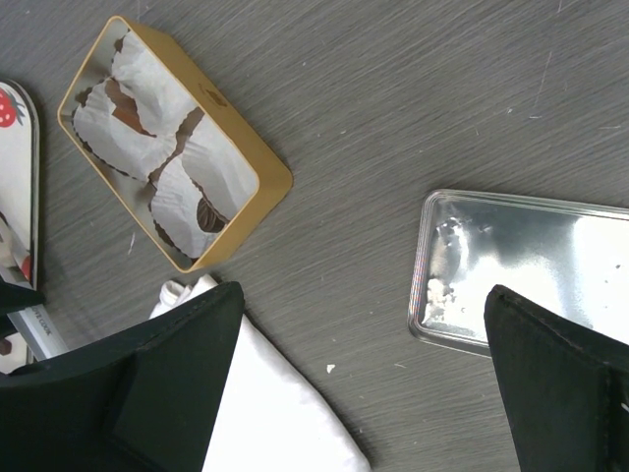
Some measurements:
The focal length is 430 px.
The camera sees the gold tin at a depth of 31.9 cm.
End to end, the gold tin spans about 20.5 cm.
